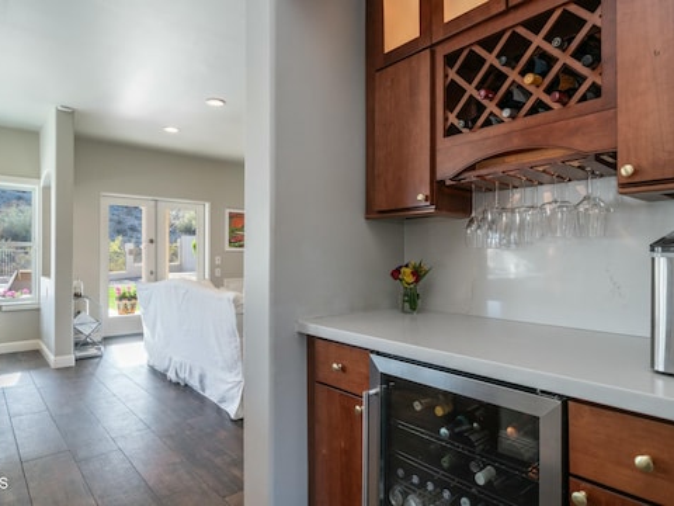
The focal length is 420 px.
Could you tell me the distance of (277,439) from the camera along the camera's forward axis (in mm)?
1645

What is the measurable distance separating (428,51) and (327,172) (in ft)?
2.04

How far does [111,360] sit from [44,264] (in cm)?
151

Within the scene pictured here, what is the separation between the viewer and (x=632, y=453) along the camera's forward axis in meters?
0.83

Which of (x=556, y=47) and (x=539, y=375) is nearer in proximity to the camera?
(x=539, y=375)

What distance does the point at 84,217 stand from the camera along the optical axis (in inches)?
226

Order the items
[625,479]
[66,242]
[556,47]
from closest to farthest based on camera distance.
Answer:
1. [625,479]
2. [556,47]
3. [66,242]

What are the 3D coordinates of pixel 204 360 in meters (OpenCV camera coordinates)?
(-1.05, 0.86, 3.48)

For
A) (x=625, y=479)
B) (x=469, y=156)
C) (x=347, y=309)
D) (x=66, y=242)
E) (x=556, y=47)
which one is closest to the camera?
(x=625, y=479)

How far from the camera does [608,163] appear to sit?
124 centimetres

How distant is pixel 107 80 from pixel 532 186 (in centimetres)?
365

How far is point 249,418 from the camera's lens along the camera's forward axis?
5.82 feet

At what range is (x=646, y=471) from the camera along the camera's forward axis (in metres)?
0.81

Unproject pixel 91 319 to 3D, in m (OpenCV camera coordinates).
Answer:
(-2.94, 0.81, 5.39)

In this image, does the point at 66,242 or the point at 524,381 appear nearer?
the point at 524,381

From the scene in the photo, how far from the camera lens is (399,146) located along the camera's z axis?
5.74 ft

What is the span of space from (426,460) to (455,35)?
1.49 metres

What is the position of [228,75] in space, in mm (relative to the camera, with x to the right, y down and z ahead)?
(-886, -1465, 3583)

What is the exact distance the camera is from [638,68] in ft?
3.47

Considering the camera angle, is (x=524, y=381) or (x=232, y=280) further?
(x=232, y=280)

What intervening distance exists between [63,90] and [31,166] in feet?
5.98

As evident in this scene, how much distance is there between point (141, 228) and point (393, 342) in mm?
5809

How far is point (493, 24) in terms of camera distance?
1.41m
